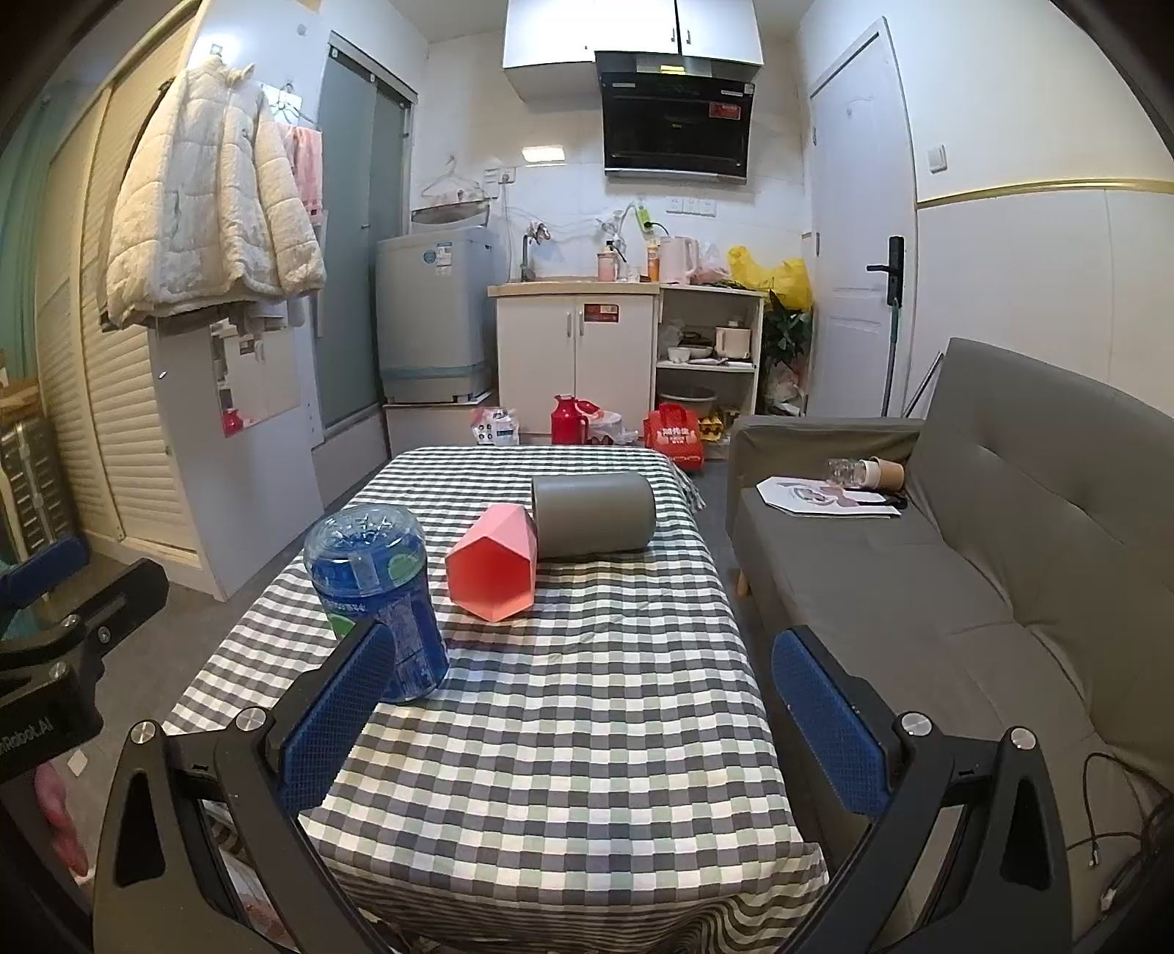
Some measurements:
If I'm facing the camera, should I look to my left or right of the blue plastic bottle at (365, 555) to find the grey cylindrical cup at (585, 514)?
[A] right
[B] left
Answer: [B]
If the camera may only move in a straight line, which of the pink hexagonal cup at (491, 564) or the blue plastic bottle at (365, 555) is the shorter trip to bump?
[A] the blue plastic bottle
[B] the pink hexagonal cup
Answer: [A]
